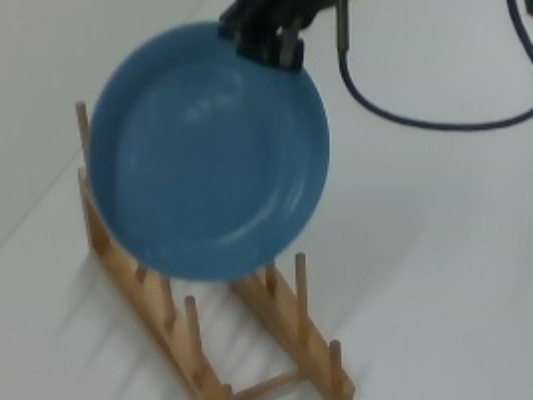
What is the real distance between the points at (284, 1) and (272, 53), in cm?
3.5
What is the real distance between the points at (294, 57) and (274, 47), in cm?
1.5
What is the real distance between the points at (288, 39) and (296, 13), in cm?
2.2
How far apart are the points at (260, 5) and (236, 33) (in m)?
0.057
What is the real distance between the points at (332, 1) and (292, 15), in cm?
3.0
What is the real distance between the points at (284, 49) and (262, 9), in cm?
4.0
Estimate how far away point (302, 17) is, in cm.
80.4
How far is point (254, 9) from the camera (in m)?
0.834
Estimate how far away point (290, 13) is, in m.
0.796
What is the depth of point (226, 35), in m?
0.895
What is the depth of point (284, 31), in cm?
80.9
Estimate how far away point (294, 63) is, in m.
0.815
